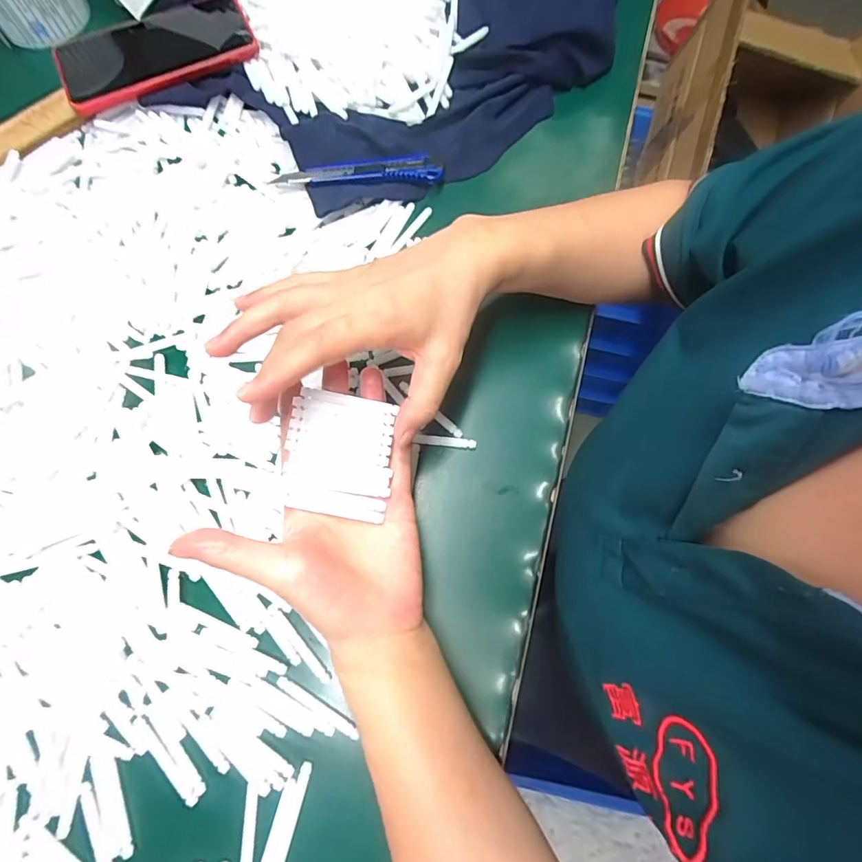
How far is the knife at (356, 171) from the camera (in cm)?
39.7
